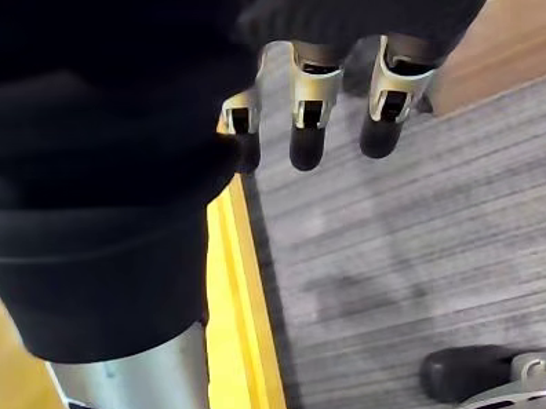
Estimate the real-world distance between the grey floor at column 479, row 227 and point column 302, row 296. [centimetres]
I get 26.3 cm.
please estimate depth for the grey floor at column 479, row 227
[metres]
Estimated at 0.586 m.
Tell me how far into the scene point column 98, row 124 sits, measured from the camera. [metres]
Somewhere near 0.049 m.
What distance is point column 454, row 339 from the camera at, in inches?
21.8 in.
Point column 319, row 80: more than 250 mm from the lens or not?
No
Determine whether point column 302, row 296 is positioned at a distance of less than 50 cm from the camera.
No
